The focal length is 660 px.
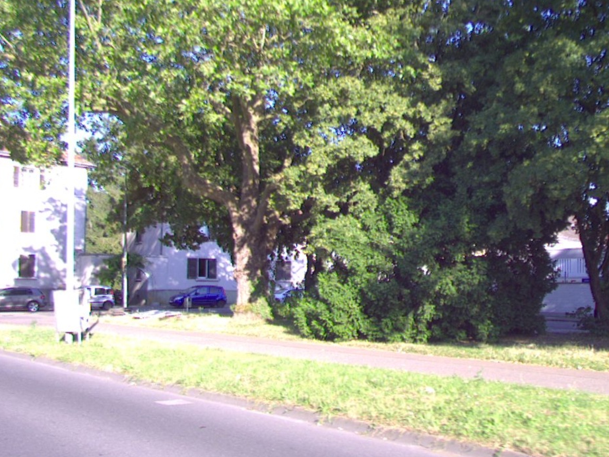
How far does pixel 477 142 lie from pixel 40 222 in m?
38.7

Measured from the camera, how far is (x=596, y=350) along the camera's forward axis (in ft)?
48.0

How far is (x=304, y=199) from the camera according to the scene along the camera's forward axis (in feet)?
58.1

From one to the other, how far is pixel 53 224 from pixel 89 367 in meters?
38.1

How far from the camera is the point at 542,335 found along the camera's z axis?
56.8 feet

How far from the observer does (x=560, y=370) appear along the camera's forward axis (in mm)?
11439

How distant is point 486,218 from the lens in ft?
51.8

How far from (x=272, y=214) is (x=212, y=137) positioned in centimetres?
522

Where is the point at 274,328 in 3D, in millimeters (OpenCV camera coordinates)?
(-966, 3289, 22548)

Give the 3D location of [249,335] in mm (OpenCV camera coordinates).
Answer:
(-1597, 3137, 20172)

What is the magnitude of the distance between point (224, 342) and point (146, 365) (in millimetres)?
6315

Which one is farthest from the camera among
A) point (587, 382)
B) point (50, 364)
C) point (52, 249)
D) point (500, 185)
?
point (52, 249)

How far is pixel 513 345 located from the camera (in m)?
16.1

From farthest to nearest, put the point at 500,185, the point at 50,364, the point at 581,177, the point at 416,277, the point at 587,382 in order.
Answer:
the point at 500,185 → the point at 416,277 → the point at 50,364 → the point at 581,177 → the point at 587,382

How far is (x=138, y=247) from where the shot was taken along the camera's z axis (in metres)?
55.4

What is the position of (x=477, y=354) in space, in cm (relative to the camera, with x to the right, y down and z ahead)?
(378, 267, 1393)

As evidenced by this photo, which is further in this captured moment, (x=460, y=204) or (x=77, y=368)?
(x=460, y=204)

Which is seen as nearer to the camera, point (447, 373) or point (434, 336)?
point (447, 373)

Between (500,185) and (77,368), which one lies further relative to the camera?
(500,185)

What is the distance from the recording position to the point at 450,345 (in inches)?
626

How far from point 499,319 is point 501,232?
2.55 meters

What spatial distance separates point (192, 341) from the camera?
1885cm

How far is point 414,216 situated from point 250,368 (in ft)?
23.3
